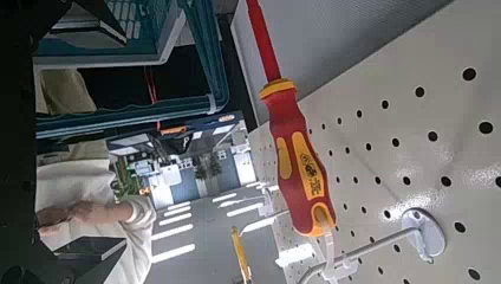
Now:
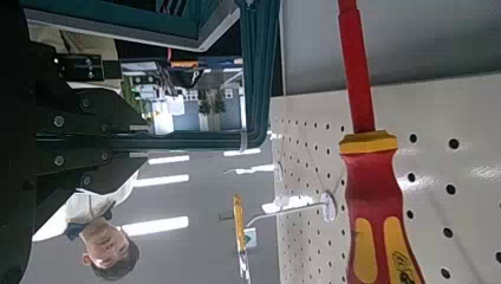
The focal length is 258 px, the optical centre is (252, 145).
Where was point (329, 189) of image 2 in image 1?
hidden
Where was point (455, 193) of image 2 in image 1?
[371, 147]
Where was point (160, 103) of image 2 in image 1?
[156, 176]
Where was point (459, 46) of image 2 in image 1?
[349, 52]
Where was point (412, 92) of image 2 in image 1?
[329, 88]
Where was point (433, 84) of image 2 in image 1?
[337, 78]
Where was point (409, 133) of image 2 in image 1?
[336, 117]
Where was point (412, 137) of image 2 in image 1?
[339, 120]
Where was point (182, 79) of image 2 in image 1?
[173, 146]
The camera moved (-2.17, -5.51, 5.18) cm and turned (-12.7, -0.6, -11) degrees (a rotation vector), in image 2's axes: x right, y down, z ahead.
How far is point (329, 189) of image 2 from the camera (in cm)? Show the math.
Match in image 1: hidden, so can't triangulate
Estimated depth ≈ 30.3 cm
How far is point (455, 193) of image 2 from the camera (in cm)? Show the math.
Match in image 1: (371, 147)
Lens distortion: small
Corrected for the turn = (371, 147) rotated by (12.7, 0.6, 11) degrees = (379, 113)
Parallax in y = 113 − 193 = -80 px
Pixels from centre = 113 − 145 = -32 px
Depth = (focal length × move down − pixels from centre × move ahead) / parallax = (258 × (-5.51) − (-32) × 5.18) / (-80) = (-1421.58 − (-165.76)) / (-80) = -1255.82 / (-80) = 15.7 cm
